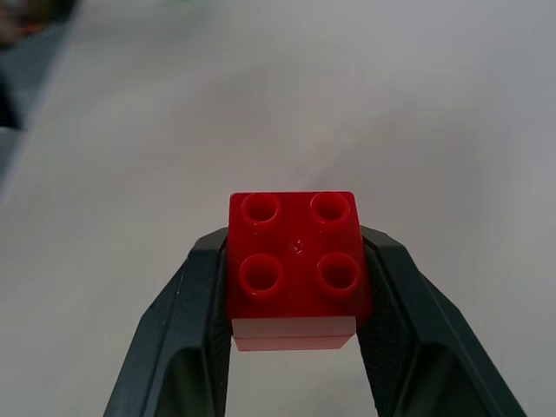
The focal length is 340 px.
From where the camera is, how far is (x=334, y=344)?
0.289ft

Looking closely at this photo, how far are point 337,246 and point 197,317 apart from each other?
0.035 m

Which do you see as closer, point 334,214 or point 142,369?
point 142,369

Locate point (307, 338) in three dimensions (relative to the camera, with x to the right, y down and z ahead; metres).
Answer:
(0.009, 0.032, 0.083)

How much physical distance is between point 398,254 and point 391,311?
1.4cm

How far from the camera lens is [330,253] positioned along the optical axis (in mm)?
74

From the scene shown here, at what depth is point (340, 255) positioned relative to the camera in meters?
0.073

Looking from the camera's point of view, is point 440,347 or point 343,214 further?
point 343,214

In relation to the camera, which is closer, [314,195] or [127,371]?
[127,371]

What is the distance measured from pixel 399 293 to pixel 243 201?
0.040m

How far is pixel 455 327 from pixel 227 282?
0.147 ft

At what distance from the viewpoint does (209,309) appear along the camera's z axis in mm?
62

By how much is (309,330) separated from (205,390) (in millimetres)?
27

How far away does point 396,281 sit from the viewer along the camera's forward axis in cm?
6.6

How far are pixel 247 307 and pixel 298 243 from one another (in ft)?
0.060

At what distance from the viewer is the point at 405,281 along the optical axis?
0.066 meters

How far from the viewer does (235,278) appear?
0.075 meters

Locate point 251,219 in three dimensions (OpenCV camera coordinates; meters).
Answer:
(-0.005, 0.003, 0.079)

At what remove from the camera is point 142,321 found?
0.203ft

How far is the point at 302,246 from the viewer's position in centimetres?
7.8

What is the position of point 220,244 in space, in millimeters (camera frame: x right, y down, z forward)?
(-12, 8, 78)
